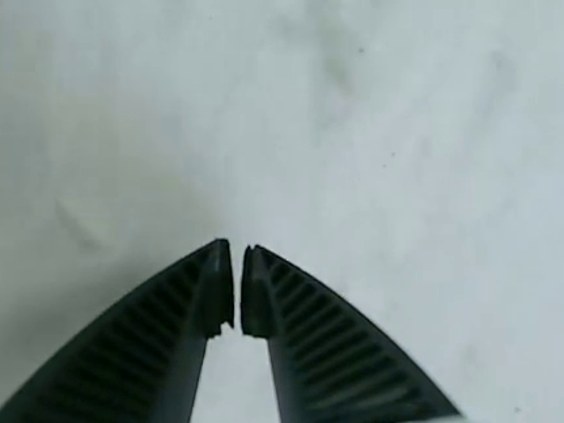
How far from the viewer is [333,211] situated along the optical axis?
17.1 cm

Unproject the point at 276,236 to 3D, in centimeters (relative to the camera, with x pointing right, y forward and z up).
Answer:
(-0.1, 16.6, -0.7)

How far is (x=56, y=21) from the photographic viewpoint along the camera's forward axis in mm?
151

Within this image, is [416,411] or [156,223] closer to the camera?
[416,411]

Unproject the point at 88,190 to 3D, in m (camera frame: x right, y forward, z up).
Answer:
(-0.050, 0.152, 0.005)

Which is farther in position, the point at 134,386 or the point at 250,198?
the point at 250,198

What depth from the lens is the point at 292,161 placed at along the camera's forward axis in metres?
0.167

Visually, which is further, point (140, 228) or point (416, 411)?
point (140, 228)

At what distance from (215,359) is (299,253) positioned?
0.121 ft

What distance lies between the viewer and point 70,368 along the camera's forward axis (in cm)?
9.6

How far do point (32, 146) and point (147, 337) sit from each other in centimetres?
7.1

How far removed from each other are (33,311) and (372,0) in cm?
12.7

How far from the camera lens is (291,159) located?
16.7cm

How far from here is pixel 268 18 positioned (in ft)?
0.543

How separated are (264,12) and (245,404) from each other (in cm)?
10.9

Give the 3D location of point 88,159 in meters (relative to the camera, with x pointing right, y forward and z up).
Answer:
(-0.050, 0.153, 0.014)

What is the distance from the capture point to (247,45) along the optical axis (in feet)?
0.538

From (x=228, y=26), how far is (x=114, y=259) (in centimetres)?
7.0

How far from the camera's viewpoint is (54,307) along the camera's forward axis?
0.149 meters

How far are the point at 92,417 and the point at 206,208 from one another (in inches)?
3.13

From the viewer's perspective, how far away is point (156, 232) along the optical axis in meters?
0.156
